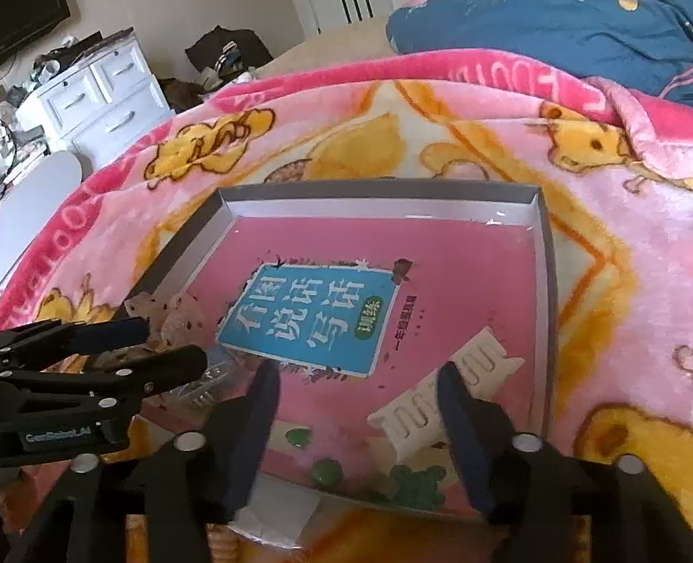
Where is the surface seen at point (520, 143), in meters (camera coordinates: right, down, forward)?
(0.175, -0.139, 0.329)

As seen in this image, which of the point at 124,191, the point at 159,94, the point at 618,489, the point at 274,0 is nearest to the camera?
the point at 618,489

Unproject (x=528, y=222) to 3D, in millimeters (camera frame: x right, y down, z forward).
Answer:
(140, -46, 260)

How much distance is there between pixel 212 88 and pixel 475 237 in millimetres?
1729

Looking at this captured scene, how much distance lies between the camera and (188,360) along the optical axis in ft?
0.545

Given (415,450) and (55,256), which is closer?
(415,450)

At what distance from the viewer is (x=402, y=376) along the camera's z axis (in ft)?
0.687

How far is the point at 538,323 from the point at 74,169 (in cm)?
139.1

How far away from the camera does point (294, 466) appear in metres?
0.160

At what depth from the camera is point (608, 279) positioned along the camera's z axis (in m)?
0.207

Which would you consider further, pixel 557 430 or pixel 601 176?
pixel 601 176

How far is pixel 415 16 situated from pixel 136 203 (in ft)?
1.947

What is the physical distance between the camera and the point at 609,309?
194 mm

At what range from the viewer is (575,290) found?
0.213m

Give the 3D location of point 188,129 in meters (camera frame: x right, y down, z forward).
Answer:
(-0.279, -0.263, 0.571)

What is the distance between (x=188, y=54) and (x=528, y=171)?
7.353 ft

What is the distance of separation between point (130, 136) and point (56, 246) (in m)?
1.046

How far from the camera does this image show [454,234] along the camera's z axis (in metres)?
0.277

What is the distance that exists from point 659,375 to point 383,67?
0.527 metres

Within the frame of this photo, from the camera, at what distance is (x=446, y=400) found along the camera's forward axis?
4.12 inches

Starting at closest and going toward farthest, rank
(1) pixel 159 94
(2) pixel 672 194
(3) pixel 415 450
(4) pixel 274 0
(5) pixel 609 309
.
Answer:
(3) pixel 415 450
(5) pixel 609 309
(2) pixel 672 194
(1) pixel 159 94
(4) pixel 274 0

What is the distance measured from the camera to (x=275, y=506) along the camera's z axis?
158mm

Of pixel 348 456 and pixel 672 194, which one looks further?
pixel 672 194
